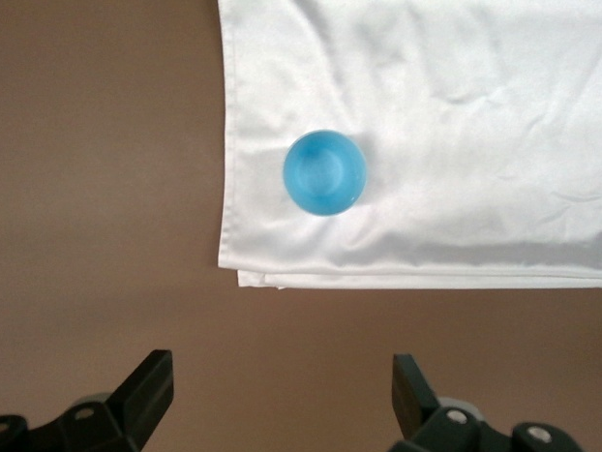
Operator: What distance separates the spot at [93, 184] from the camera? Use centimetres. Round it.
Robot: 42
Operator: distance from camera to the spot at [385, 182]? Use centimetres. Round it.
Robot: 41
Operator: Distance of the spot at [507, 298] from the lens? Use centimetres. Round it.
Robot: 44
